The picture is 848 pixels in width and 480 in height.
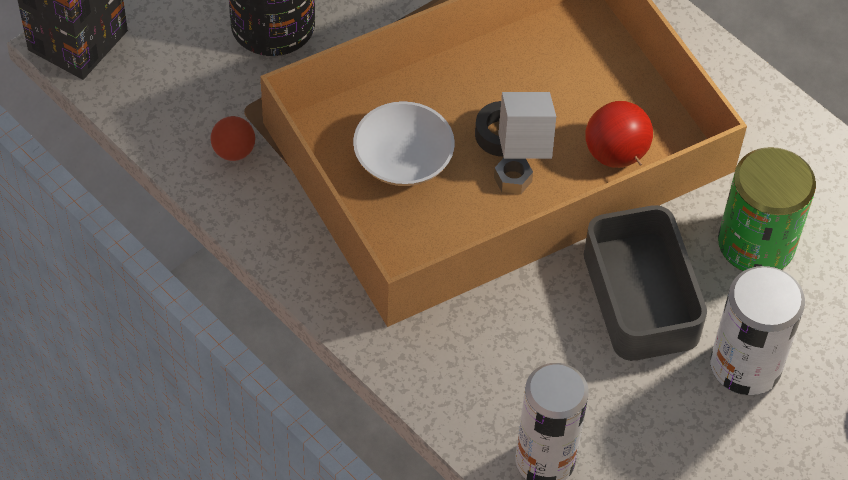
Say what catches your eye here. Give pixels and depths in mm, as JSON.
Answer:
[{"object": "ball", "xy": [232, 138], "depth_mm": 2003}, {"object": "can", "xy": [766, 209], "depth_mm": 1893}]

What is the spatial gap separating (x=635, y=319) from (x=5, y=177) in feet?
2.15

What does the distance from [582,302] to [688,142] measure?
0.21 m

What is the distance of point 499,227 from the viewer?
2000mm

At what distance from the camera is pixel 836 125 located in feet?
6.83

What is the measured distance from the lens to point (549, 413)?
5.729 feet

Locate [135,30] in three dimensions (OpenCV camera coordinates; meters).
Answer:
(-0.289, -0.210, 2.120)

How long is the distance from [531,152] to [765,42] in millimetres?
1262

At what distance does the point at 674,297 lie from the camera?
196.3cm

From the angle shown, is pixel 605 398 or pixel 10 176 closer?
pixel 10 176

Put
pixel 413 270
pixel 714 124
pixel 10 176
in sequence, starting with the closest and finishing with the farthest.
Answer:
pixel 10 176, pixel 413 270, pixel 714 124

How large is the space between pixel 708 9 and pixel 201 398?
1866mm

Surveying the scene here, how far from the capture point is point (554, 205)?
2.02 m

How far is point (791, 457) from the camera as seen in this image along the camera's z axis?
1.88 metres

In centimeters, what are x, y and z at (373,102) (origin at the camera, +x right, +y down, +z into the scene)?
(-5.0, -13.5, 207.5)

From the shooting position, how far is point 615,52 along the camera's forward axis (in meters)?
2.12

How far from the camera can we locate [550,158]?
204.5cm

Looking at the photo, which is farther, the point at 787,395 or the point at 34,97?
the point at 34,97
